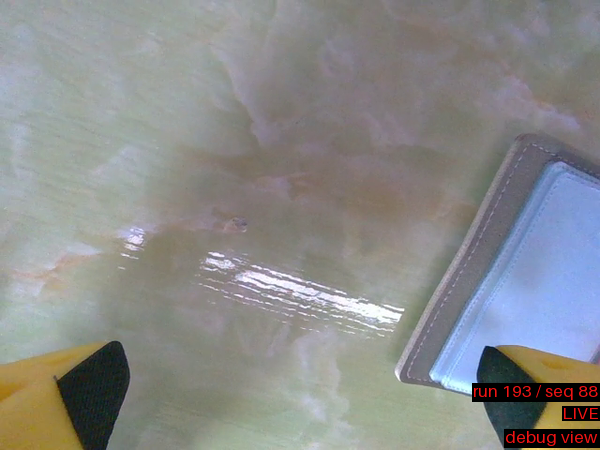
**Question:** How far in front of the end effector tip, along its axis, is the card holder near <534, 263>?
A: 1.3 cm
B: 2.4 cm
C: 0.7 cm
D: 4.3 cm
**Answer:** D: 4.3 cm

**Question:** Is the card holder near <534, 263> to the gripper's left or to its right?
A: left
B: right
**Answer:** B: right

